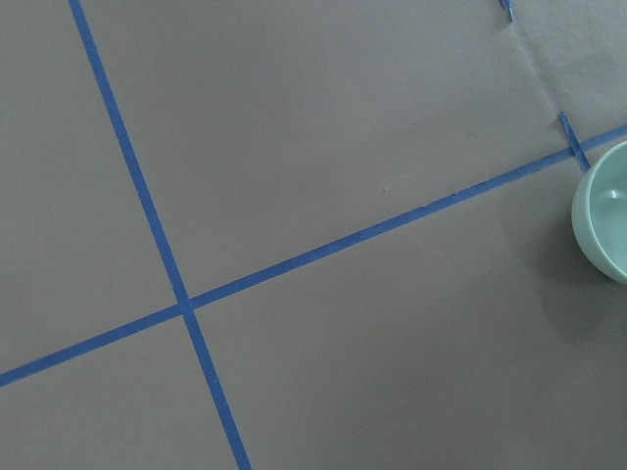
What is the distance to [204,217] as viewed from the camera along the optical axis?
0.406 m

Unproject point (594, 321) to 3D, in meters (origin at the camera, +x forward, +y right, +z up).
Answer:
(0.418, 0.258, -0.077)

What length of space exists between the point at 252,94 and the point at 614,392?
0.429 m

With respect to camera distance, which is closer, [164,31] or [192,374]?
[192,374]

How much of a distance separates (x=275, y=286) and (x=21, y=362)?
21.9cm

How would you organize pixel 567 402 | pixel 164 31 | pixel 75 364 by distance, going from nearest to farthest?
1. pixel 75 364
2. pixel 567 402
3. pixel 164 31

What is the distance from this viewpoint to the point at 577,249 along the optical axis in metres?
0.428

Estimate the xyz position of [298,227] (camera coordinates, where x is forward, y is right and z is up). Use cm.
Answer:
(41.1, -1.4, 0.9)

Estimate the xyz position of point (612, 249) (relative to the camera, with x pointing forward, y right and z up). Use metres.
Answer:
(0.425, 0.279, -0.011)

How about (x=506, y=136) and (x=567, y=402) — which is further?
(x=506, y=136)

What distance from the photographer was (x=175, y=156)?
41.3 centimetres

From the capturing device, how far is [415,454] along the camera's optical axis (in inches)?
15.25

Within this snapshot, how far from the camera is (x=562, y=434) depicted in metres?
0.400

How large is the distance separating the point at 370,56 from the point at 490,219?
19.5 centimetres

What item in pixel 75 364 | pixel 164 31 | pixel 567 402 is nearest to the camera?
pixel 75 364

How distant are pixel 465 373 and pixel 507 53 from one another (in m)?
0.315

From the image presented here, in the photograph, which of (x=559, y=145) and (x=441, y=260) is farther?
(x=559, y=145)

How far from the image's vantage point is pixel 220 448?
376mm

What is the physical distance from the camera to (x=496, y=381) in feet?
1.320

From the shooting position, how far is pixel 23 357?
37.6 centimetres

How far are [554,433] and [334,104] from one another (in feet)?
1.172

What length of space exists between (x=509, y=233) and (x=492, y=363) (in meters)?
0.120

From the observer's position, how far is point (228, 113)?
0.423m
